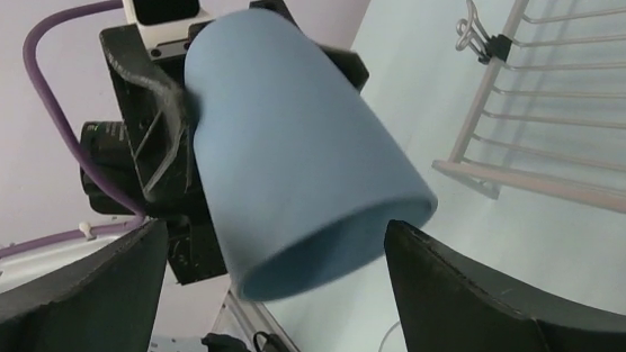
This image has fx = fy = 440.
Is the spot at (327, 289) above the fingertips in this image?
no
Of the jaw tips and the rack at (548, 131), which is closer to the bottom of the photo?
the jaw tips
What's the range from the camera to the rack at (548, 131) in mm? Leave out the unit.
399
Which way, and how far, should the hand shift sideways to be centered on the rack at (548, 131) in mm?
right 247
